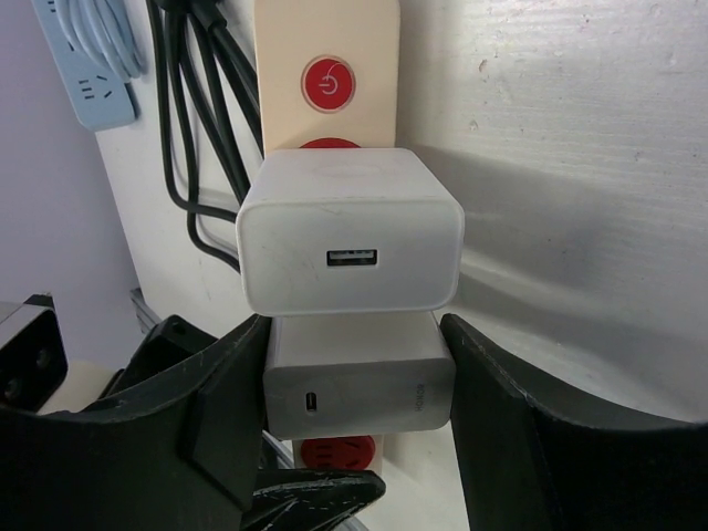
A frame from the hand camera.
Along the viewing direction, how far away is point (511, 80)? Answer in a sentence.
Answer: Point (511, 80) sits 13.3 centimeters from the camera.
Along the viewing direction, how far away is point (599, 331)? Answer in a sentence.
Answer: Point (599, 331) sits 14.0 centimeters from the camera.
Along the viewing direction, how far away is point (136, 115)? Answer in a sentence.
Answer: Point (136, 115) sits 39.3 centimeters from the camera.
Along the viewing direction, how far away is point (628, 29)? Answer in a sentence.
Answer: Point (628, 29) sits 10.7 centimeters from the camera.
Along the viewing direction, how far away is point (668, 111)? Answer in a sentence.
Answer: Point (668, 111) sits 10.7 centimeters from the camera.
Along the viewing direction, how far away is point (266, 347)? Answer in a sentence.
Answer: Point (266, 347) sits 13.2 centimeters from the camera.
